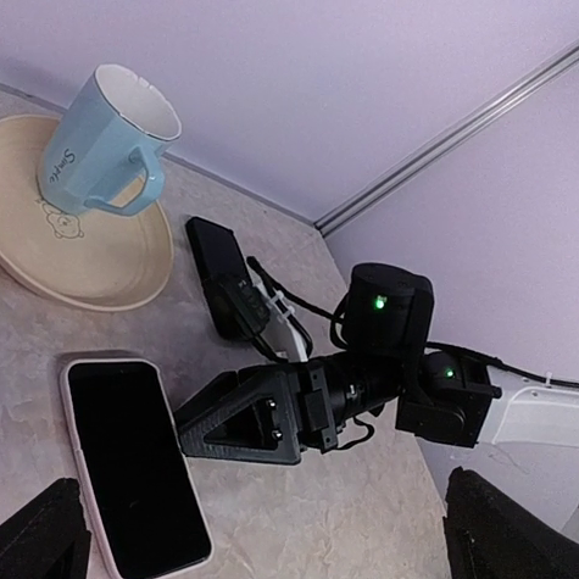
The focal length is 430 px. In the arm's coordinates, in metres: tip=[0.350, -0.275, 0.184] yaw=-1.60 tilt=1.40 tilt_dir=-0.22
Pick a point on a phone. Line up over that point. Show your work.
Phone: pixel (149, 524)
Going straight down, the gripper lands at: (19, 562)
Offset right in the picture ≈ 0.072 m
Offset up in the picture ≈ 0.046 m
Picture right, in the arm's axes = (cos(yaw), sin(yaw)) = (cos(-1.60), sin(-1.60)) = (-0.029, -1.000)
Picture up, in the arm's axes = (-sin(yaw), cos(yaw)) = (1.000, -0.029)
Move = offset right × picture right + offset up × picture up = 0.072 × (-0.029, -1.000) + 0.046 × (1.000, -0.029) = (0.044, -0.073) m
Target = tip + move = (0.350, -0.275) + (0.044, -0.073) = (0.394, -0.348) m
Distance to move = √(0.044² + (-0.073)²) = 0.085 m
Lined up before moving (within 0.02 m)? 0.085 ≥ 0.02, so no
